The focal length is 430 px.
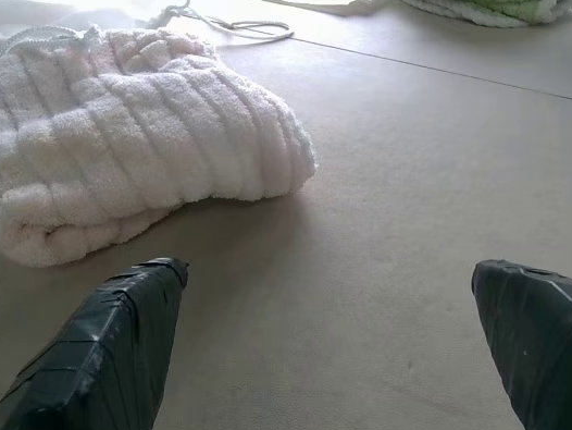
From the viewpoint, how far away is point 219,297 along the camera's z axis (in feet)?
0.478

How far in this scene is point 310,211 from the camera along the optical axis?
0.589ft

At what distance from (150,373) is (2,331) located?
9.0cm

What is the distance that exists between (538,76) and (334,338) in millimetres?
240

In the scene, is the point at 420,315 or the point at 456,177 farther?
the point at 456,177

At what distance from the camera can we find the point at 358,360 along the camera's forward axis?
0.128 metres

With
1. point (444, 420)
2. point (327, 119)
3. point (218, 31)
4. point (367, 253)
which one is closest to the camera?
point (444, 420)

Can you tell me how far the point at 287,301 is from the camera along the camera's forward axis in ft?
0.479

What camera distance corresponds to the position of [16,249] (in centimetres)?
14.4

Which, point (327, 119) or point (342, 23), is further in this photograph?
point (342, 23)

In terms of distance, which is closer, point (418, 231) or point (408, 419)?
point (408, 419)

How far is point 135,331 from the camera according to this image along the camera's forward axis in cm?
7.1

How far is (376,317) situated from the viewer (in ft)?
0.460

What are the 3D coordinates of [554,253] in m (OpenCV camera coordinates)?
(0.100, 0.014, 0.159)

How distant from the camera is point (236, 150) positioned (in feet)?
0.534

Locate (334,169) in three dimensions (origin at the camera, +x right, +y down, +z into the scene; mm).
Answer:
(23, -21, 204)

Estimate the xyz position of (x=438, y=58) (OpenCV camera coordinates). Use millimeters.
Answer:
(107, -109, 303)

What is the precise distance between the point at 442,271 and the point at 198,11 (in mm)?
339

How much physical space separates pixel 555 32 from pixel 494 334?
34.2cm

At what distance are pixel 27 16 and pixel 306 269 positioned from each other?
15.27 inches

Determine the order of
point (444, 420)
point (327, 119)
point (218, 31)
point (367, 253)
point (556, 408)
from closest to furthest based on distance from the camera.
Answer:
1. point (556, 408)
2. point (444, 420)
3. point (367, 253)
4. point (327, 119)
5. point (218, 31)

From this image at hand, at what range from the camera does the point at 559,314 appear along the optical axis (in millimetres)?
70

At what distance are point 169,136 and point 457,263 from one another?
0.115 metres
